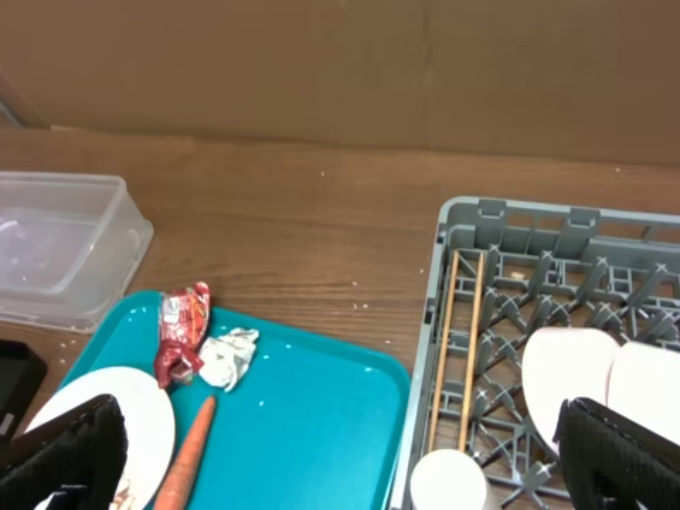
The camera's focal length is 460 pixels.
In the real scene, the point at x=465, y=374 and the point at x=63, y=24 are separated by 77.4 centimeters, point to point.
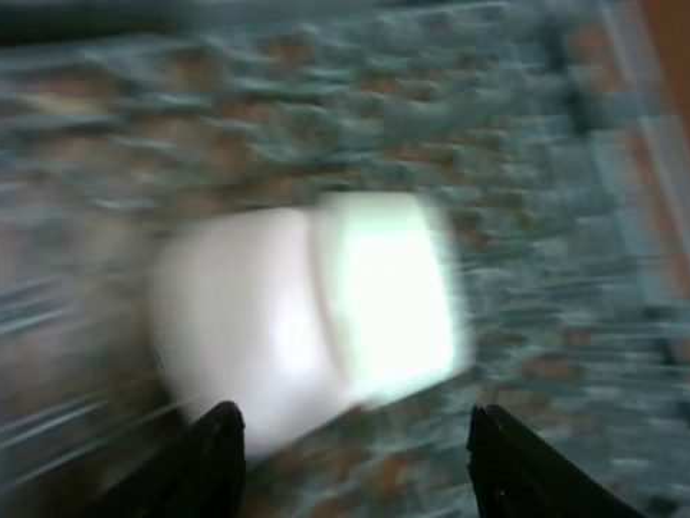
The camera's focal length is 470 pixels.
In the real scene, the point at x=516, y=173 and the point at x=318, y=26 are separated by 20.7 centimeters, point to point.
